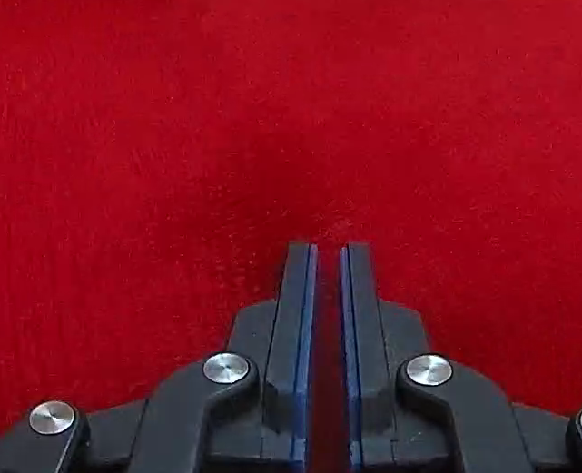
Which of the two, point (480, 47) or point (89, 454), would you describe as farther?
point (480, 47)

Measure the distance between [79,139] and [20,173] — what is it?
2.0cm

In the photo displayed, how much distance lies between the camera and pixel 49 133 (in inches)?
5.91

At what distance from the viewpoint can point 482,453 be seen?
6.8cm

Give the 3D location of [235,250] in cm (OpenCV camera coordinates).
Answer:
(-1.4, 0.4, 14.2)

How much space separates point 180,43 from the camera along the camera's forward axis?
176 mm

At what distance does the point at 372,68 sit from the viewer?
18.6 cm

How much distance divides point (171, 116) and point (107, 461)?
10.9 cm

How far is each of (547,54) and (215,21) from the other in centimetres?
13.8

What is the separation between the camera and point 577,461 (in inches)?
2.69

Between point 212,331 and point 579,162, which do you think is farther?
point 579,162

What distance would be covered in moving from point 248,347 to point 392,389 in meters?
0.03

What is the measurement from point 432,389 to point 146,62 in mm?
136

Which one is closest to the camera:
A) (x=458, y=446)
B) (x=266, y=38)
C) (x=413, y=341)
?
(x=458, y=446)

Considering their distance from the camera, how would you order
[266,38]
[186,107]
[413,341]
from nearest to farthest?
[413,341], [186,107], [266,38]

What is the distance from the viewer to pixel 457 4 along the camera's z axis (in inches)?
8.52

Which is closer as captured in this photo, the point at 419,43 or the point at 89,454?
the point at 89,454

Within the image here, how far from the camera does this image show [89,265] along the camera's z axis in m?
0.14

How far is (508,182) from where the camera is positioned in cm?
16.7

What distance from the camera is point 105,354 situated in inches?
4.88

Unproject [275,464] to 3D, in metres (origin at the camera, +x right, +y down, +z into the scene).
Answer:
(-0.003, 0.034, 0.078)

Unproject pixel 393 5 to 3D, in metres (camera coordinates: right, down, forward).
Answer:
(0.041, -0.092, 0.208)

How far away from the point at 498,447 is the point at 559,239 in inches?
4.28
